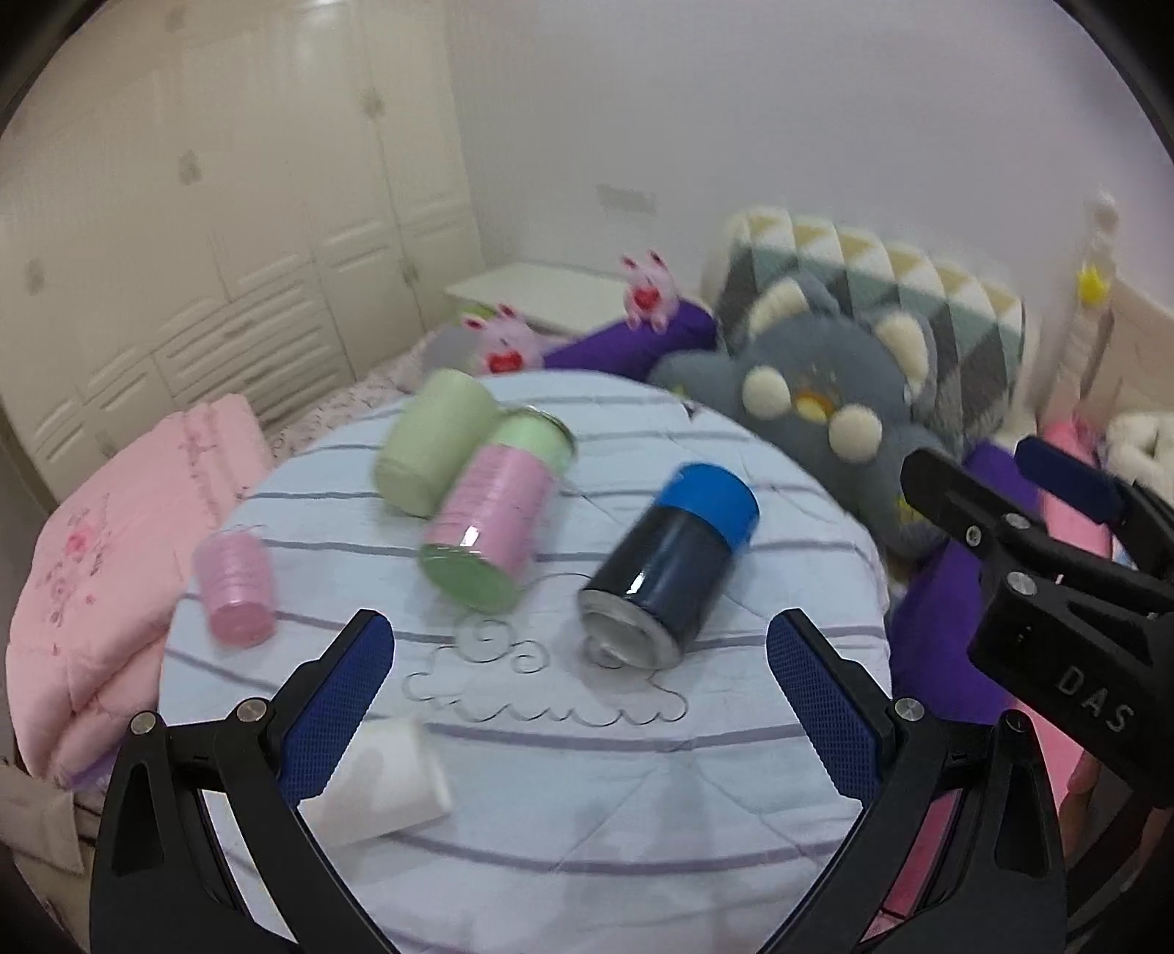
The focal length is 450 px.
[request] Which horizontal direction should the pink cup seen at x=234, y=571 be moved so that it is in the centre of the image, not off to one side?
[reply] right
[request] The blue-and-black glossy cylindrical cup seen at x=646, y=604 narrower than 4 centimeters? Yes or no?
[reply] no
[request] Moving the blue-and-black glossy cylindrical cup seen at x=646, y=604 toward the pink cup seen at x=234, y=571: is that a move to the left or to the right in this view?
[reply] left
